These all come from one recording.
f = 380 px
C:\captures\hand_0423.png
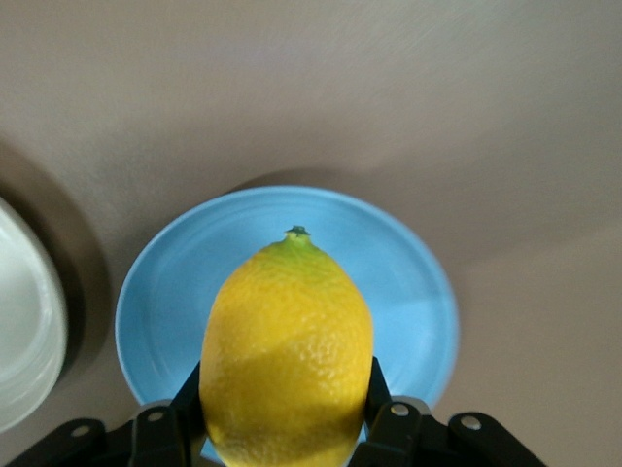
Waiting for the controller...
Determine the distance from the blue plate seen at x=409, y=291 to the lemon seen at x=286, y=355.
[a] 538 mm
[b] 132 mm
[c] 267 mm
b
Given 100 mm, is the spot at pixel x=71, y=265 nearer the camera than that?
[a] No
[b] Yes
a
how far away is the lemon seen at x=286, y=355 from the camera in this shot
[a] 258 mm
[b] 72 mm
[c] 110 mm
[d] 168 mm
c
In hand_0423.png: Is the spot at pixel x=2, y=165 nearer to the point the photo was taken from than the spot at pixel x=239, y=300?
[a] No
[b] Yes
a
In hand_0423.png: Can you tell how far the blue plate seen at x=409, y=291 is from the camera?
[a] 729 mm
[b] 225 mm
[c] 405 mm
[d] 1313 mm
b
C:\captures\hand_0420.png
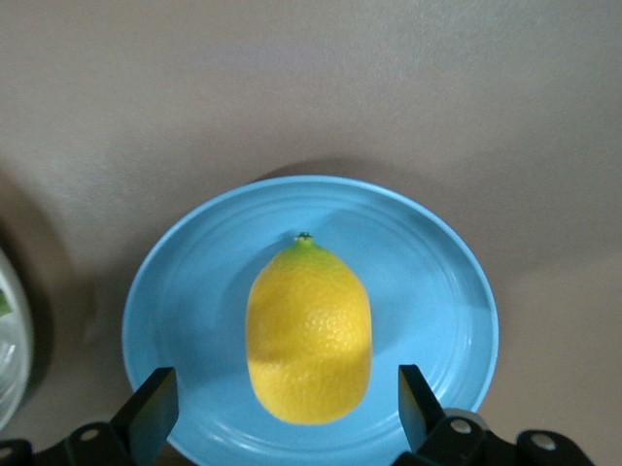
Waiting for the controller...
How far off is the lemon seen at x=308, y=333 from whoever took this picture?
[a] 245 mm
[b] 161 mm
b
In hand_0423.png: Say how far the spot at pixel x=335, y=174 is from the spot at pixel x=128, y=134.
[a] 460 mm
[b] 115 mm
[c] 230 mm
b
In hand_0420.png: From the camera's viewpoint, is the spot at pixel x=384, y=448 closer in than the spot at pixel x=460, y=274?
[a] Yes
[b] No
b
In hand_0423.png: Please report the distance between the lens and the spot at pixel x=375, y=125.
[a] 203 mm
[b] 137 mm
a
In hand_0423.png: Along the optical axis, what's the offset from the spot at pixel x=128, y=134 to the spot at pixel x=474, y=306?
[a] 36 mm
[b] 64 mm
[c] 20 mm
a
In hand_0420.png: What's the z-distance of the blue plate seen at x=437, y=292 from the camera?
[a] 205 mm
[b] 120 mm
a
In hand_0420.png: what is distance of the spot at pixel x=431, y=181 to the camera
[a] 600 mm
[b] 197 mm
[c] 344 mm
b
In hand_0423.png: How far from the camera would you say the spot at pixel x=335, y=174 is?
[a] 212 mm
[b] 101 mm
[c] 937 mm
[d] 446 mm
a
